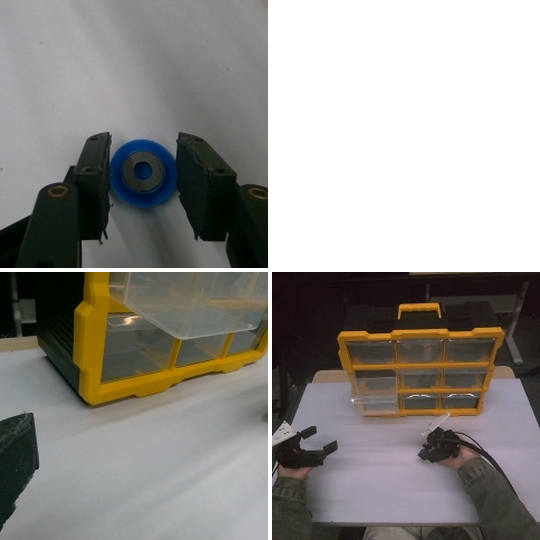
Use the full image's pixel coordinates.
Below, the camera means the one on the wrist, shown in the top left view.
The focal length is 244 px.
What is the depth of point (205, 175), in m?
0.069
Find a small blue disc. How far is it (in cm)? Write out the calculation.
Position in the image: (160, 190)
Edge pixels: (143, 140), (143, 207)
Apparent size = 207 − 140 = 67 px
Physical size ≈ 3.0 cm
Depth = focal length × physical size / apparent size = 244 × 3.0 / 67 = 10.9 cm
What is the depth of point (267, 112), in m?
0.121
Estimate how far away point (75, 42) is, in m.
0.138
